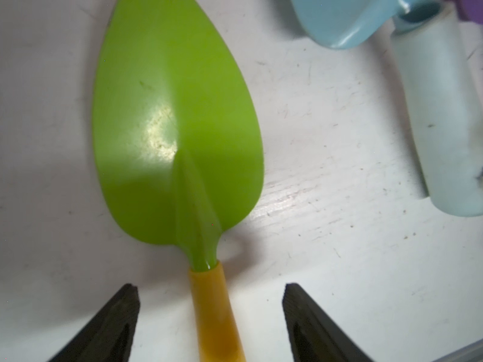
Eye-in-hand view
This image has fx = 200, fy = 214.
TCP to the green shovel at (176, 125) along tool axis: 2.0 centimetres
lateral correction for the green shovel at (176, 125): left
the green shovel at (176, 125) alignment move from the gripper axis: left: 1.4 centimetres, up: 6.8 centimetres
